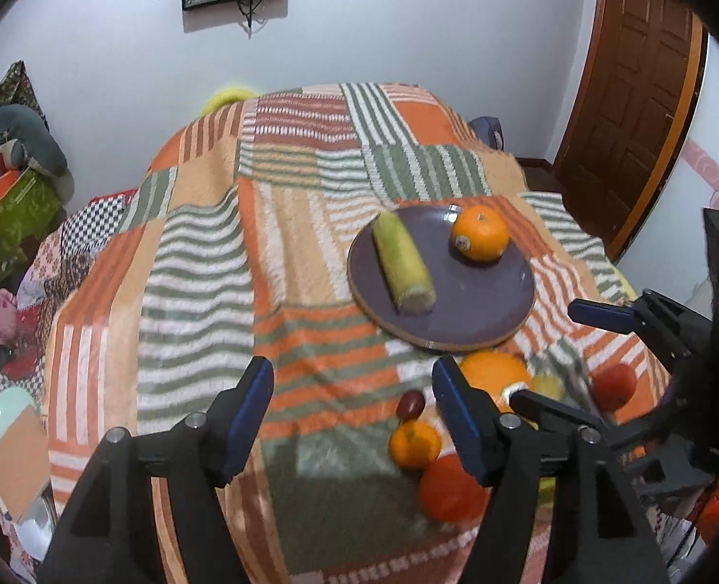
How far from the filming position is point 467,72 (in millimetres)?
1161

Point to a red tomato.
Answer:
[615, 387]

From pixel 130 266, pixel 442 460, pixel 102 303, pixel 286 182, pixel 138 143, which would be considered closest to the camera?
pixel 442 460

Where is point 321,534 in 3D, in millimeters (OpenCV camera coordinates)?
(-23, 152, 139)

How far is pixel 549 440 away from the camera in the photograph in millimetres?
62

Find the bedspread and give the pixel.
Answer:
(198,272)

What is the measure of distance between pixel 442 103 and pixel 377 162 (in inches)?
13.37

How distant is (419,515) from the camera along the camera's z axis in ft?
0.49

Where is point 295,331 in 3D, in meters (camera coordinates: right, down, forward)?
(-0.052, 0.032, 0.236)

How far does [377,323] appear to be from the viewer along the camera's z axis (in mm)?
257

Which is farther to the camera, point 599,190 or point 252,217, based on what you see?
point 599,190

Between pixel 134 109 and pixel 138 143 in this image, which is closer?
pixel 134 109

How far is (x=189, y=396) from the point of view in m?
0.20

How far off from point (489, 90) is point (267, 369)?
5.951 ft

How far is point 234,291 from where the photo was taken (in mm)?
276

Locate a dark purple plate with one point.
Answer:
(479,306)

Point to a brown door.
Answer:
(638, 94)

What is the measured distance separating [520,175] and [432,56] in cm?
103.5

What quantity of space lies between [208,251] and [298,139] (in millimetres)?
241

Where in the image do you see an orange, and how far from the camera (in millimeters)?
[480,234], 278 millimeters

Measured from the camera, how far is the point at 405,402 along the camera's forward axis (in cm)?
19.6

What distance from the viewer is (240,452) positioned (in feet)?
0.23
